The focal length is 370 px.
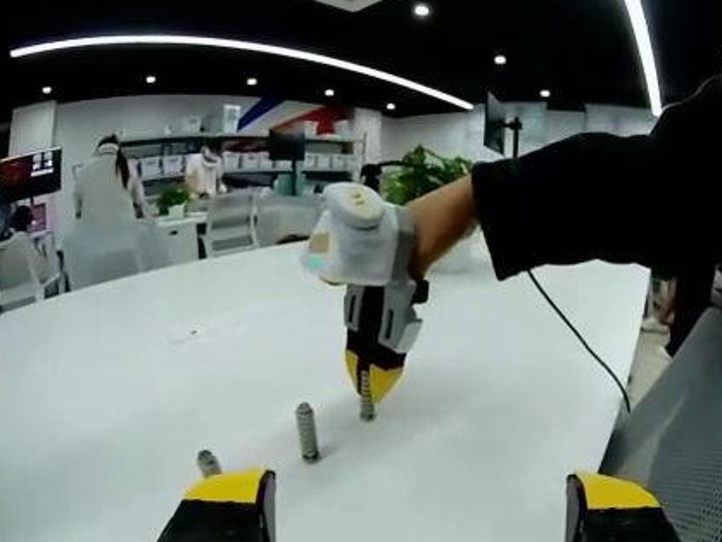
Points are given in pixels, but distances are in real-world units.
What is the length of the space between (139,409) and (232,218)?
2945mm

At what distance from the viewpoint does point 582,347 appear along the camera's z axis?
49.1 cm

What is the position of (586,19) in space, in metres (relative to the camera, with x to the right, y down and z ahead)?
(2.081, -2.684, 2.548)

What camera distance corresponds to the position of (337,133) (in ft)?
20.89

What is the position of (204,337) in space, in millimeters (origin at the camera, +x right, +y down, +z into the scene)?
(-260, 101, 557)

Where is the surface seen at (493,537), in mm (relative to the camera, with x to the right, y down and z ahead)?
(86, 189, 196)

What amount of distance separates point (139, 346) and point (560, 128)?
21.241 ft

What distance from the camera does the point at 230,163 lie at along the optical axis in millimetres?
5240

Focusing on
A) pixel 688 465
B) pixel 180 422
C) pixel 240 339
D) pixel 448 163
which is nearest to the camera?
pixel 688 465

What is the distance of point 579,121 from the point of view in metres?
4.96

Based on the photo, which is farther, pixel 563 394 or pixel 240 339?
pixel 240 339

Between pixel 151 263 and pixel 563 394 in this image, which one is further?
pixel 151 263

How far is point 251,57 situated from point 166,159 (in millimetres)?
1875

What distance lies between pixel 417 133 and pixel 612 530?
23.898 feet

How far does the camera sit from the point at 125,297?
779 millimetres

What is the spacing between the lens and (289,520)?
224 mm

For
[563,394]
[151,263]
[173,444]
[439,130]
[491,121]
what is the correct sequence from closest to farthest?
[173,444] → [563,394] → [151,263] → [491,121] → [439,130]

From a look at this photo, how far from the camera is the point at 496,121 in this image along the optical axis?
6.897 feet

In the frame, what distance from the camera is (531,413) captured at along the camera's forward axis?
13.43 inches

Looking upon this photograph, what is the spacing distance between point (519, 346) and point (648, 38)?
3.32 m

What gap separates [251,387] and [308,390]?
0.238 feet

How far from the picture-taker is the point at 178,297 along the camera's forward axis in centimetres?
76.9

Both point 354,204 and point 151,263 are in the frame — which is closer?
point 354,204
